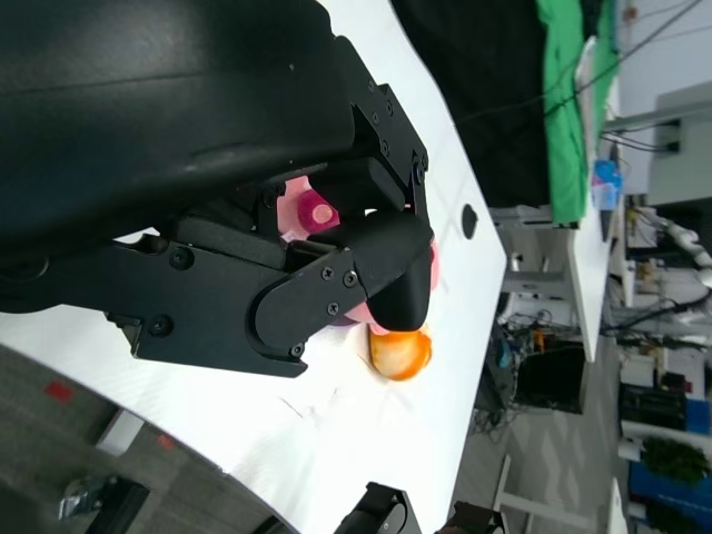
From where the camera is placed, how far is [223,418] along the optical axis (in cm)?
33.6

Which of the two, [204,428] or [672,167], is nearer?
[204,428]

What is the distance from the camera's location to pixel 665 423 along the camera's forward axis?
4.802m

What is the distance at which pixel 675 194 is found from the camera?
136.6cm

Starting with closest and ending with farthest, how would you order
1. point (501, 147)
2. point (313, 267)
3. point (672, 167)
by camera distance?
point (313, 267) → point (501, 147) → point (672, 167)

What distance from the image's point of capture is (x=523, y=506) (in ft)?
8.447

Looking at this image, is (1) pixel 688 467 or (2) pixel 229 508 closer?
(2) pixel 229 508

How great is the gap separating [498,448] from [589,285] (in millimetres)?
1652

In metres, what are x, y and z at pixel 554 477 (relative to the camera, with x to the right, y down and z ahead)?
(1.503, 1.648, 3.415)

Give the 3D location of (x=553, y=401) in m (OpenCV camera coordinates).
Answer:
(1.069, 0.749, 2.451)

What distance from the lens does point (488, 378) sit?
1400 millimetres

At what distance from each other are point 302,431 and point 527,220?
0.891 metres

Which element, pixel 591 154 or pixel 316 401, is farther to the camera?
pixel 591 154

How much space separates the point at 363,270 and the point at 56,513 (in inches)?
40.67

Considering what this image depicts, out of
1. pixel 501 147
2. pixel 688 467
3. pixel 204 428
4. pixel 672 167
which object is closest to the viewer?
pixel 204 428

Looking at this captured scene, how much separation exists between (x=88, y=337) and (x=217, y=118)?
246mm

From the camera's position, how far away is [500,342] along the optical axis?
1.423 m

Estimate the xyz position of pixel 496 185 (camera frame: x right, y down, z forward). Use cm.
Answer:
(32.6, -19.8, 106.6)

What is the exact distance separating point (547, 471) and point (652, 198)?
2.603 metres

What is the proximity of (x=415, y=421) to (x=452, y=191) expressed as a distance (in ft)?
1.129

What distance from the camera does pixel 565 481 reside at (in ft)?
11.984

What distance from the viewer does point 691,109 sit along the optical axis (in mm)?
1471

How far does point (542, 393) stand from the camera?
2495 millimetres
